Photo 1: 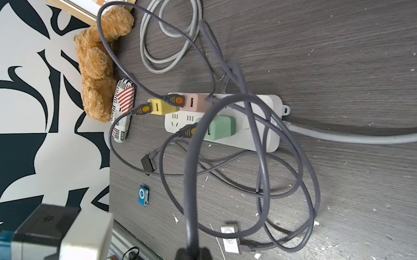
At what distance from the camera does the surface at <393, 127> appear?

9.9 inches

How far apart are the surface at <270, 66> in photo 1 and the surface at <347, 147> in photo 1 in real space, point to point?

5.5 inches

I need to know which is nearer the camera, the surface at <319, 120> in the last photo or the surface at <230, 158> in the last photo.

the surface at <319, 120> in the last photo

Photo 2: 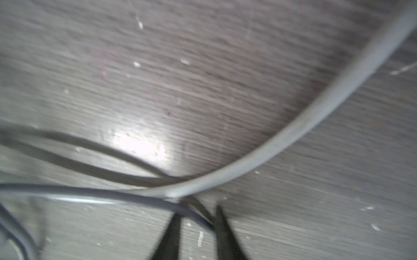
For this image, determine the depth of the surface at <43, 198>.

3.9 inches

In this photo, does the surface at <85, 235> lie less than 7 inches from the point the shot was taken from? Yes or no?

yes

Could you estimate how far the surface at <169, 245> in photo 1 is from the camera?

20.2 inches

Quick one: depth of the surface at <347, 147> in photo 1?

11.0 inches

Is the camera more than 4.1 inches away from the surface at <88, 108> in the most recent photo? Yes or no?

no

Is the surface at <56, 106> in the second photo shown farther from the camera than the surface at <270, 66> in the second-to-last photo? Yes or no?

no

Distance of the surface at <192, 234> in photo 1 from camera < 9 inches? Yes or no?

yes

